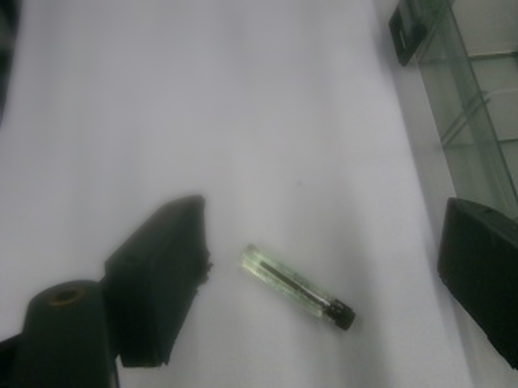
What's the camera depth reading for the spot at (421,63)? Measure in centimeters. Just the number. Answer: 16.6
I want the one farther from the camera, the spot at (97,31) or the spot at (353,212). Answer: spot at (97,31)
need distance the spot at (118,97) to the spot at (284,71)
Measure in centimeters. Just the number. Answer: 8.5
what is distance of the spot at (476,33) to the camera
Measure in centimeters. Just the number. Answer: 15.9
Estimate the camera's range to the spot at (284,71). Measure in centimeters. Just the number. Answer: 18.1
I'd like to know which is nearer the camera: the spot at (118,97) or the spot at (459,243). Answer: spot at (459,243)
